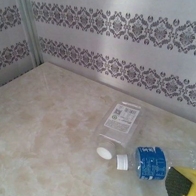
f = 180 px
Is it a move to the right to line the TCP up with the blue-labelled bottle at x=151, y=163?
Answer:
Yes.
Estimate how much forward motion is left before the fingertips come level with the blue-labelled bottle at x=151, y=163.
Answer:
Roughly 19.1 cm ahead of the tips.
